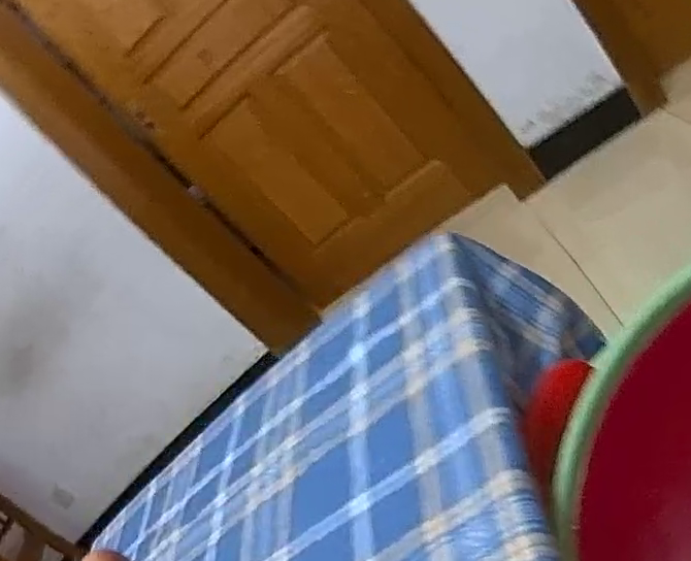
Depth of the point at 396,424 from the viewer?
[A] 203 mm
[B] 365 mm
Answer: B
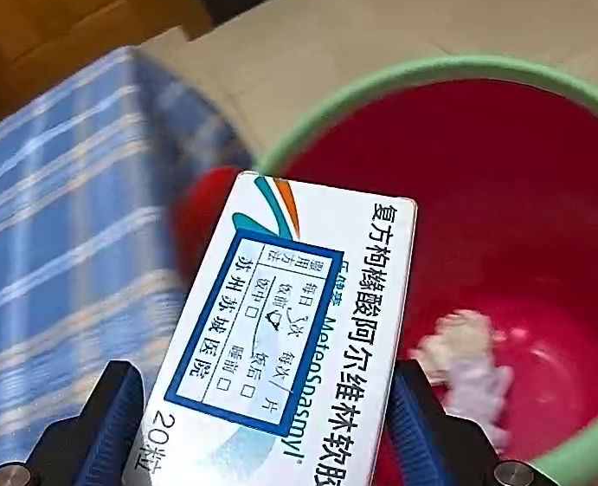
Depth of the point at 253,342 from the viewer?
[A] 218 mm
[B] 58 mm
[C] 30 mm
[D] 113 mm
Answer: D
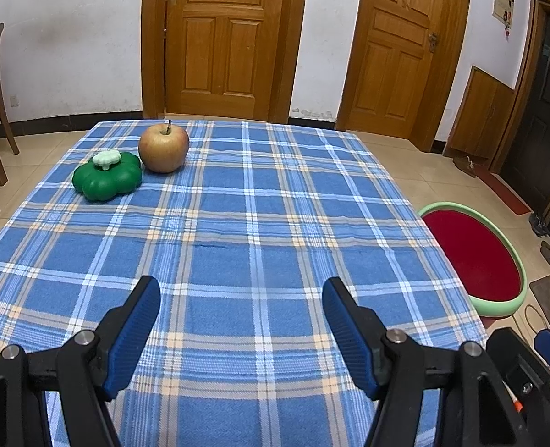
Depth of the point at 374,46 from the viewer?
[A] 6193 mm
[B] 2637 mm
[C] 4042 mm
[D] 1721 mm
Answer: D
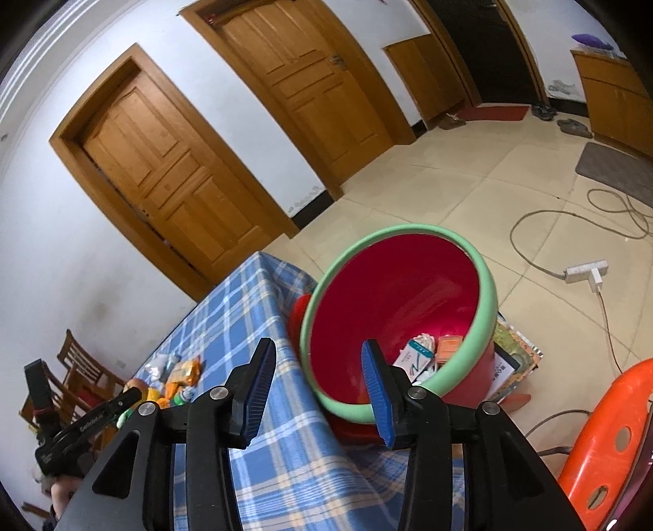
Depth of the point at 412,179 from the viewer?
[A] 1473 mm
[B] 858 mm
[C] 4336 mm
[D] 2527 mm
Answer: A
